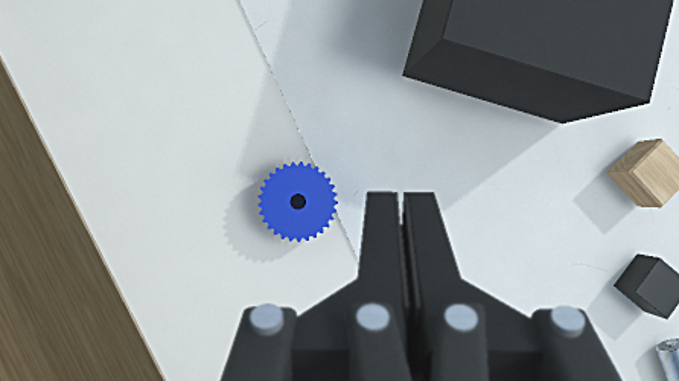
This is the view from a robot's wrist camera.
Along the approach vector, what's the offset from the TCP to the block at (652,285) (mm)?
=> about 172mm
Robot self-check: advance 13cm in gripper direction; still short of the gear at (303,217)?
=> yes
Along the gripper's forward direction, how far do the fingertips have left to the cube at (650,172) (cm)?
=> about 20.9cm
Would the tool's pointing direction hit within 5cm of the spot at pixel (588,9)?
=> no
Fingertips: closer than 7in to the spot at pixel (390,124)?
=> no
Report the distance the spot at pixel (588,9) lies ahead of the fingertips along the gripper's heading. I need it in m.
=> about 0.195m
